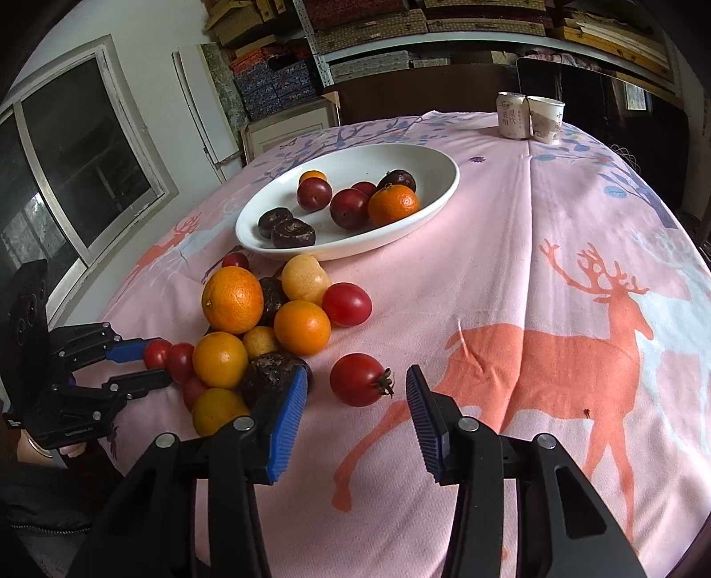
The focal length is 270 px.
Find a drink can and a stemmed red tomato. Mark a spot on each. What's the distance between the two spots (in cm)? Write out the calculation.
Drink can: at (511, 115), depth ≈ 34.8 cm
Stemmed red tomato: at (358, 379), depth ≈ 13.3 cm
Gap in the image plane ≈ 46.7 cm
Depth gap = 34.8 - 13.3 = 21.5 cm
Straight-line distance = √(gap in the image plane² + depth gap²) = √(46.7² + 21.5²) = 51.4 cm
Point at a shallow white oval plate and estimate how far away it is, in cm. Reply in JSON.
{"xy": [438, 202], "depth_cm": 20.7}
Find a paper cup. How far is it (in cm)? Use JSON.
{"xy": [547, 119], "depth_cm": 30.8}
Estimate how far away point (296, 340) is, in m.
0.16
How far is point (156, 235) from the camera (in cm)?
106.7
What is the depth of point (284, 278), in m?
0.19
